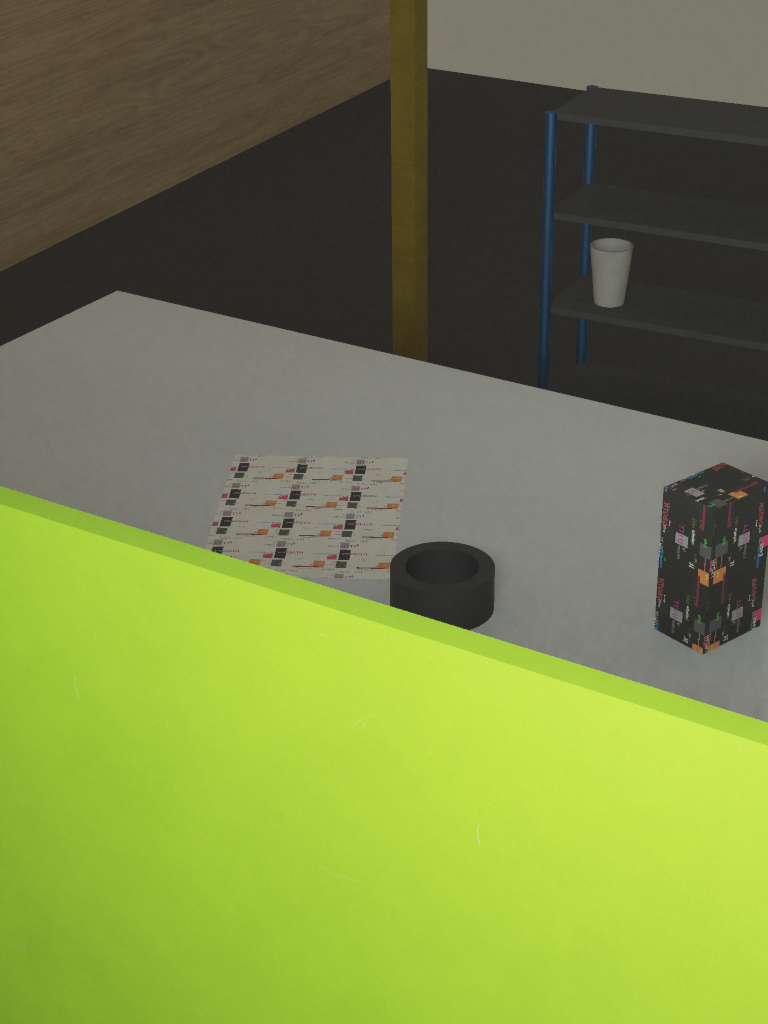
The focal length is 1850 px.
Need depth of the box at <712, 557> from the camera. Roughly is fine. -> 1.8m.
How far away from the viewer does the surface at <688, 331> sit? Roughly is fine. -> 3.1m.
I'd like the distance from the camera to the surface at <374, 465>. Roughly is fine. -> 2.2m.
Depth ordering question: the surface at <394, 491> in front of the surface at <684, 567> relative to the camera? Reply YES or NO. -> NO.
What's the range from the camera to the surface at <293, 488>? Roughly is fine. -> 2.2m.
